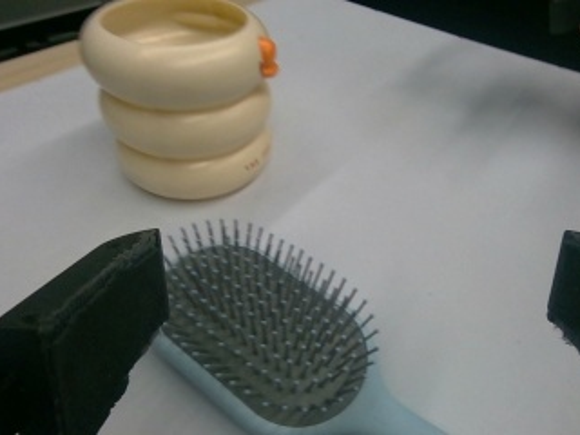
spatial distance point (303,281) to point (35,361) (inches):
6
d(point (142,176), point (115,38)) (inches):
3
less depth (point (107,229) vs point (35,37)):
point (107,229)
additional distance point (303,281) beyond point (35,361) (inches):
6
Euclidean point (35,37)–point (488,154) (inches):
77
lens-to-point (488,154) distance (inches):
12
